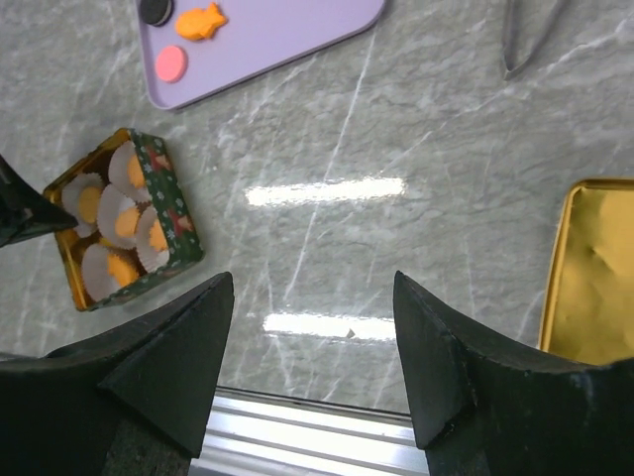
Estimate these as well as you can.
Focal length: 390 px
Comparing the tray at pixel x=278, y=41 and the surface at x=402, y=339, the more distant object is the tray at pixel x=278, y=41.
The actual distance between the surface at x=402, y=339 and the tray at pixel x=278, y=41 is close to 386mm.
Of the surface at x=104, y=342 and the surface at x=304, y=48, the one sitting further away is the surface at x=304, y=48.
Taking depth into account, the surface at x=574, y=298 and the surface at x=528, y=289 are 34mm apart.
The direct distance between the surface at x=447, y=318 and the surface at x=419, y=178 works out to 282mm.
